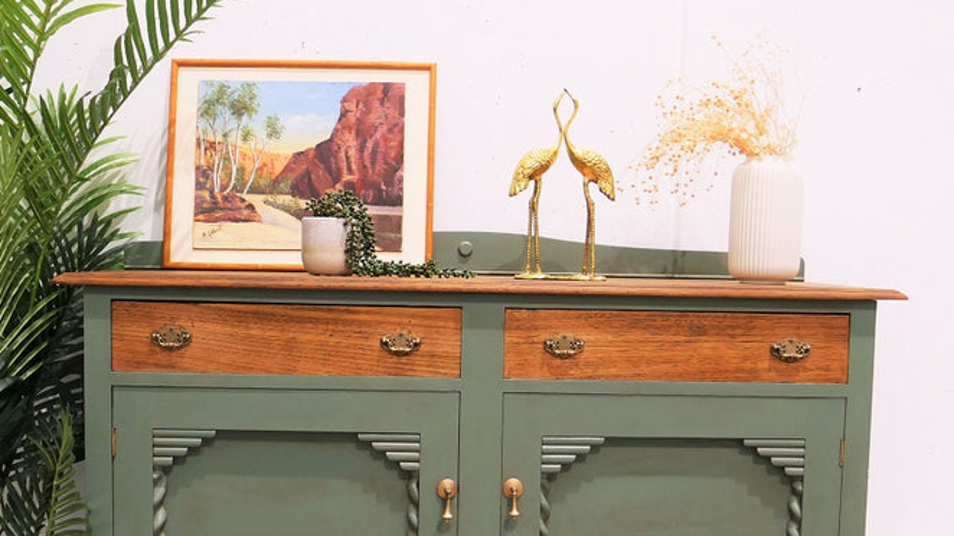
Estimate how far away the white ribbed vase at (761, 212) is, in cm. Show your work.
Edges: (768, 157), (763, 281)
True span ~ 25.6 cm
Span in pixels = sqrt((768 - 763)**2 + (281 - 157)**2) = 124 px
Focal length ~ 1050 px
Depth = focal length * true span / span in pixels = 1050 * 25.6 / 124 = 216.8 cm
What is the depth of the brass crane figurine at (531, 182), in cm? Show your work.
Edges: (563, 89), (524, 277)
True span ~ 39.1 cm
Span in pixels = sqrt((563 - 524)**2 + (277 - 89)**2) = 192 px
Depth = focal length * true span / span in pixels = 1050 * 39.1 / 192 = 213.8 cm
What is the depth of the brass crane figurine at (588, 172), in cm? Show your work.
Edges: (568, 89), (599, 278)
True span ~ 39.4 cm
Span in pixels = sqrt((599 - 568)**2 + (278 - 89)**2) = 192 px
Depth = focal length * true span / span in pixels = 1050 * 39.4 / 192 = 215.5 cm
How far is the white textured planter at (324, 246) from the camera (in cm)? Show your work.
Edges: (324, 216), (324, 275)
True span ~ 11.6 cm
Span in pixels = 275 - 216 = 59 px
Depth = focal length * true span / span in pixels = 1050 * 11.6 / 59 = 206.4 cm
